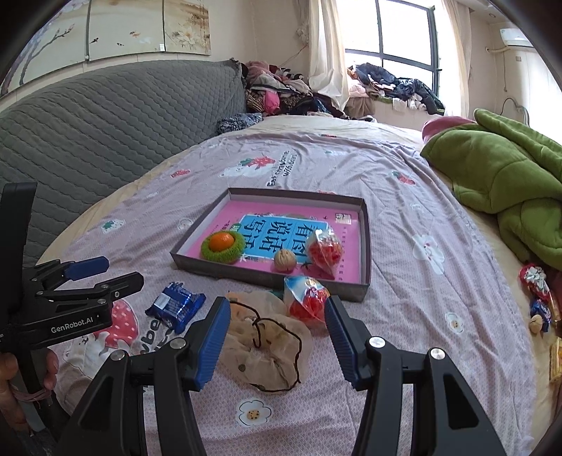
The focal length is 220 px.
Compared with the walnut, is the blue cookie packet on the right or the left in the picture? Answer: Left
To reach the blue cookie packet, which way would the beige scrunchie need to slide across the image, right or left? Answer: Left
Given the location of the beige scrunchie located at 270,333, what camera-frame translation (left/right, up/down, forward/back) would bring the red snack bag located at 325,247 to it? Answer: Left 7 centimetres, then down 8 centimetres, then back 8 centimetres
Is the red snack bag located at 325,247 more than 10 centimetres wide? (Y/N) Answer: N
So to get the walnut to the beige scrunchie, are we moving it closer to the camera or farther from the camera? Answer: Closer
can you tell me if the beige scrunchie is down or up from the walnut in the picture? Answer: Down
